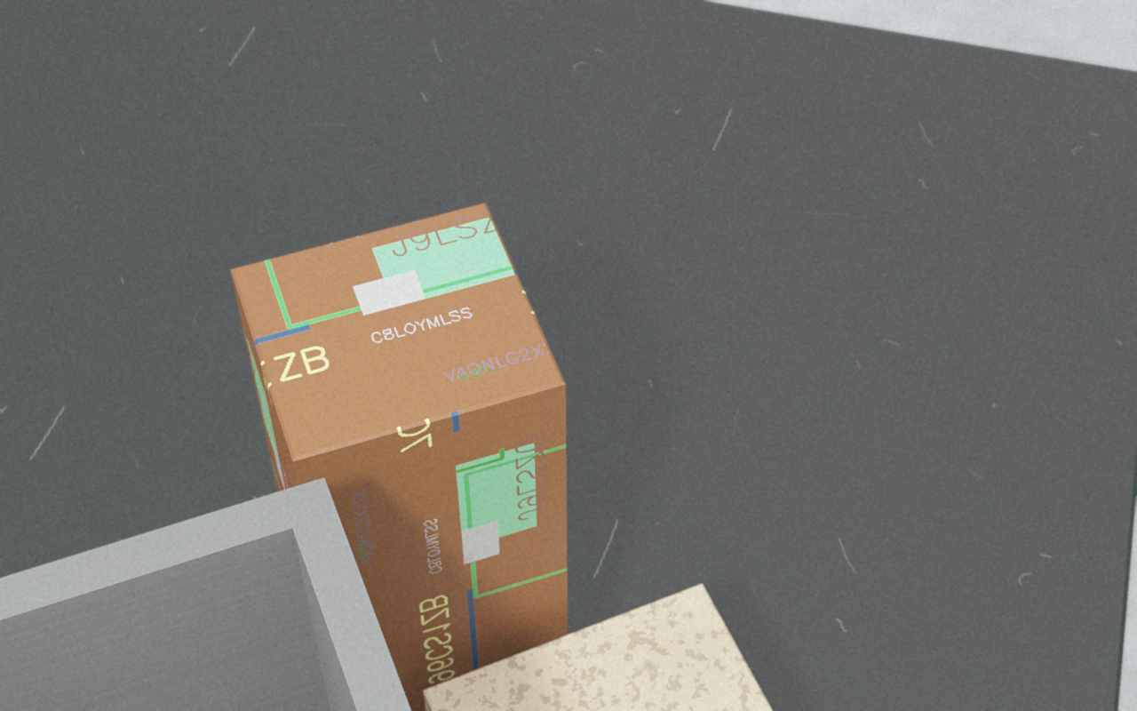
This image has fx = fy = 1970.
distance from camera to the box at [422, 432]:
500 millimetres
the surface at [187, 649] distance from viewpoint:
475 millimetres
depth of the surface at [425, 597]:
561 millimetres
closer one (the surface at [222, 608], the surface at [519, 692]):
the surface at [222, 608]
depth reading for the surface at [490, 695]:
580 millimetres
